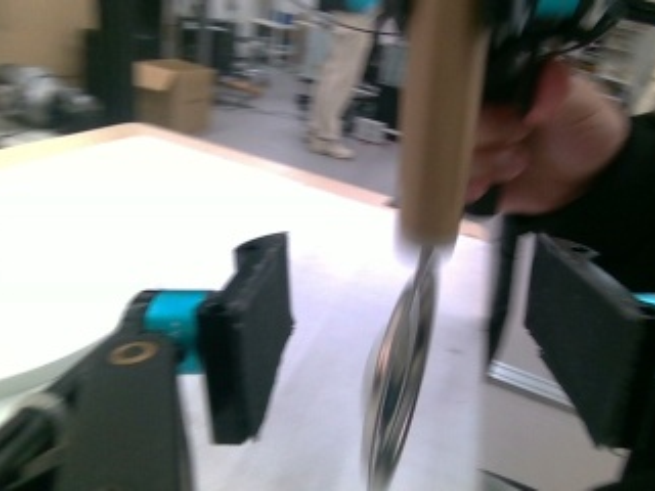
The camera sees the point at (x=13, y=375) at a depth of 24.7 cm.
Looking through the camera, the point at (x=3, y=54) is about 256.1 cm away.
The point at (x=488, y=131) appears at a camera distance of 18.4 cm.
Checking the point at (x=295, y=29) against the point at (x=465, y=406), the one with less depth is the point at (x=465, y=406).
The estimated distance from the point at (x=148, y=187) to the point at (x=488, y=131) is 41.7 cm.
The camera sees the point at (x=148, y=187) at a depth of 50.6 cm.
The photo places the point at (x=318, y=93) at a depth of 286.7 cm.
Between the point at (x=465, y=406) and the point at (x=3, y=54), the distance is 314.0 cm.
